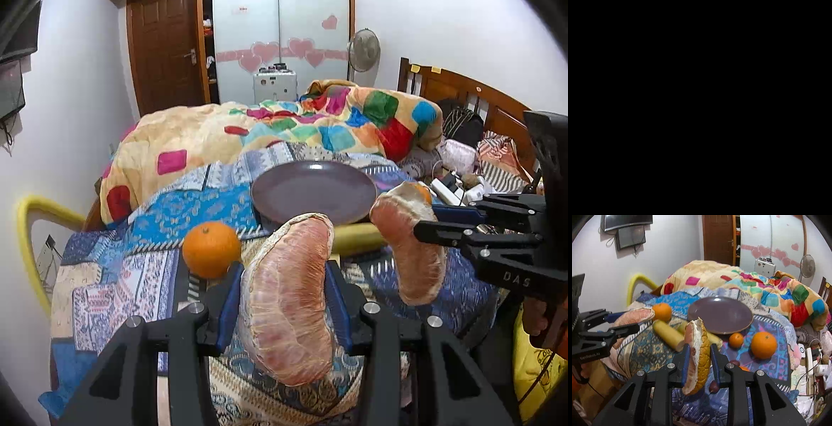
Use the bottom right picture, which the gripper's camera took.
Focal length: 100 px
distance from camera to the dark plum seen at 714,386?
13.9 cm
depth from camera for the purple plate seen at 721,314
30.1 cm
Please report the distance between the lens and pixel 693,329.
11.9 cm
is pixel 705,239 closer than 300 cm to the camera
yes
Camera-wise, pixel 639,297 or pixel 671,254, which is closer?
pixel 639,297
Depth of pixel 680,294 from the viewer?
51.2 cm
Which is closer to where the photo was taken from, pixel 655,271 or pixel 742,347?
pixel 742,347
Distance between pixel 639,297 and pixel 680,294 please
35.5 cm
